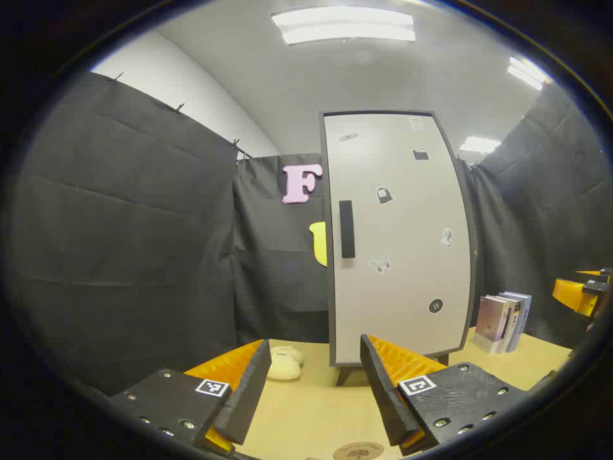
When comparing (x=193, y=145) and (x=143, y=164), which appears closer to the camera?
(x=143, y=164)

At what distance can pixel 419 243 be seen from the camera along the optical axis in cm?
45.3

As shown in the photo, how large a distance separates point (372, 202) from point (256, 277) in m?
0.94

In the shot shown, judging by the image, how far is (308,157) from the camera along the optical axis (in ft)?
4.83

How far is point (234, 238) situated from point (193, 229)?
291mm

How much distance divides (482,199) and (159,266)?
2.10 meters

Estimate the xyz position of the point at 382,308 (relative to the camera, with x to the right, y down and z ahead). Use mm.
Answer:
(190, 222, 453)

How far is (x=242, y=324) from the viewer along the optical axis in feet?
3.65

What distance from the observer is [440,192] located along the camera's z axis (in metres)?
0.45

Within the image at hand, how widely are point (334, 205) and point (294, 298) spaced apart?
79.9 centimetres

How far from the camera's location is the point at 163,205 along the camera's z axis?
1005 mm

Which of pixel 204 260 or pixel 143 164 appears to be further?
pixel 204 260

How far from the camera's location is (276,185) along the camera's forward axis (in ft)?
4.63

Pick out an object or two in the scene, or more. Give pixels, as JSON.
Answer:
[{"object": "pale wooden counter", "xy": [315, 409]}]

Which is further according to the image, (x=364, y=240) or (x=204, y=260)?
(x=204, y=260)

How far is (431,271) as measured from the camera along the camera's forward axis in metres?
0.43

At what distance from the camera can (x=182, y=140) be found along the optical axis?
3.796 feet

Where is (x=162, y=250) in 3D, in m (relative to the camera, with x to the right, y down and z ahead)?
(-0.817, 0.126, 0.947)
